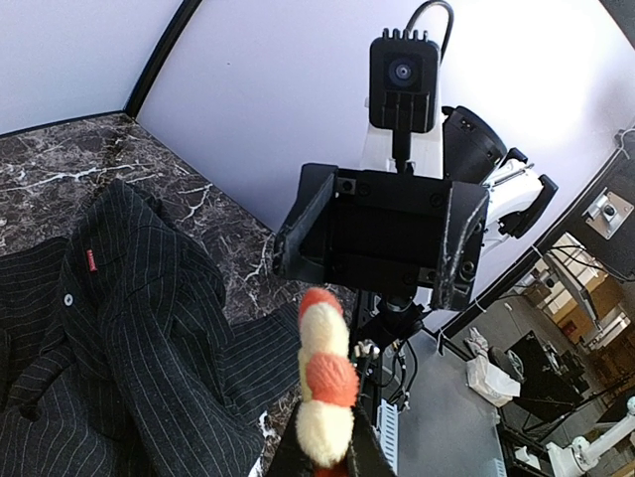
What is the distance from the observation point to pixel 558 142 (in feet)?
1.974

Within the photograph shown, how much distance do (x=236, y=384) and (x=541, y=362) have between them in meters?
3.674

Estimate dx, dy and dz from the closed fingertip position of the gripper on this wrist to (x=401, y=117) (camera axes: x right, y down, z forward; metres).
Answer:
(0.047, -0.120, 0.084)

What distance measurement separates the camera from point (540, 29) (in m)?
0.515

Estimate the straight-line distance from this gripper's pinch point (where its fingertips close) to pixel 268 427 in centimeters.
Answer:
34.9

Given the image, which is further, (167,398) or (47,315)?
(47,315)

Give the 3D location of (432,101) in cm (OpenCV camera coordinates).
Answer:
(6.4, -7.2, 16.4)

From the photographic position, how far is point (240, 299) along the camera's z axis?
1.732 feet

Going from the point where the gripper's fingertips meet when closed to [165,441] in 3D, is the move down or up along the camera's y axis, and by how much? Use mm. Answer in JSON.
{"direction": "down", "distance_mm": 96}

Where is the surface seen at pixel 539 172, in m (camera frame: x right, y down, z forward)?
(0.511, -0.145, 0.638)

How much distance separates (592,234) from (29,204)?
1.148 metres

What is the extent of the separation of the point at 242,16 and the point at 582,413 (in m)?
5.430

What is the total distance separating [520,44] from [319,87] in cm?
44.9

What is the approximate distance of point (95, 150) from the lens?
537mm

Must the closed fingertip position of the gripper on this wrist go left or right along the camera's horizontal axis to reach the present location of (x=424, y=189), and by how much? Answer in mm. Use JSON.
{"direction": "right", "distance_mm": 58}

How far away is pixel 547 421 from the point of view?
260.8cm

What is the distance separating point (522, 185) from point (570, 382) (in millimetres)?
3668

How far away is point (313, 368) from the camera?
7.5cm

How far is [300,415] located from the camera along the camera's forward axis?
0.069m

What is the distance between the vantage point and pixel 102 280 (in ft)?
0.986

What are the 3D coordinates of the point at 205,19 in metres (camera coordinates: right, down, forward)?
(-0.243, -0.497, 0.644)

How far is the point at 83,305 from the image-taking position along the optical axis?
0.888 feet

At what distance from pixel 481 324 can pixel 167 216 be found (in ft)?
12.584

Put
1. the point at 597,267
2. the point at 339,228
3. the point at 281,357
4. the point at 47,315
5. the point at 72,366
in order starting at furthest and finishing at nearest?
the point at 597,267 > the point at 281,357 > the point at 47,315 > the point at 72,366 > the point at 339,228

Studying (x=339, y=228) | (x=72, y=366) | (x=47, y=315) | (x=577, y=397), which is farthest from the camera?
(x=577, y=397)

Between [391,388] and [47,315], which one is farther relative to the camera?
[391,388]

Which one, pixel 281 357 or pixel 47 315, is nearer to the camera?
pixel 47 315
